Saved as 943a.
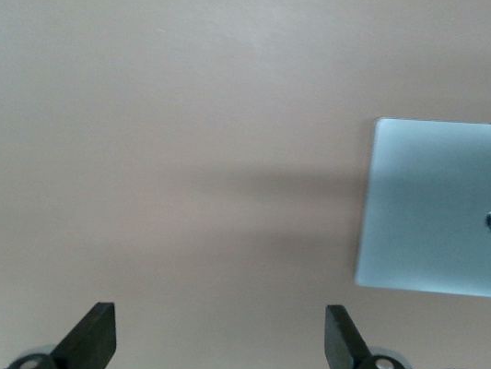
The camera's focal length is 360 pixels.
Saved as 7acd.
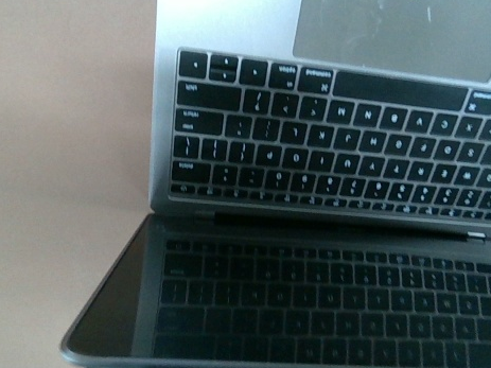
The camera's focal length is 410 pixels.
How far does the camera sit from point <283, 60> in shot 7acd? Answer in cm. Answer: 25 centimetres
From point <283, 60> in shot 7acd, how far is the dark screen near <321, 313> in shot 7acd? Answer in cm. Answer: 16 centimetres
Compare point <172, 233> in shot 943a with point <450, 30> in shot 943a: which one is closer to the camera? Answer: point <450, 30> in shot 943a
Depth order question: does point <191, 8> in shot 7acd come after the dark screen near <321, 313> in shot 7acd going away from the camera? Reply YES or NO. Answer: YES
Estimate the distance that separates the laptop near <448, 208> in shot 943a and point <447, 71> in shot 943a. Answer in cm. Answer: 16 centimetres
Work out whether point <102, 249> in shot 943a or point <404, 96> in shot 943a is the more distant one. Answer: point <102, 249> in shot 943a
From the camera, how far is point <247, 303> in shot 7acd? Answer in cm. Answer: 16 centimetres
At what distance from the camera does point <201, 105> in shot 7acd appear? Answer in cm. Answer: 26 centimetres
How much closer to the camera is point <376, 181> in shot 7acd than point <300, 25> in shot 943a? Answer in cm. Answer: 9 centimetres
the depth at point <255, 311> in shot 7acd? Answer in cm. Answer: 16 centimetres
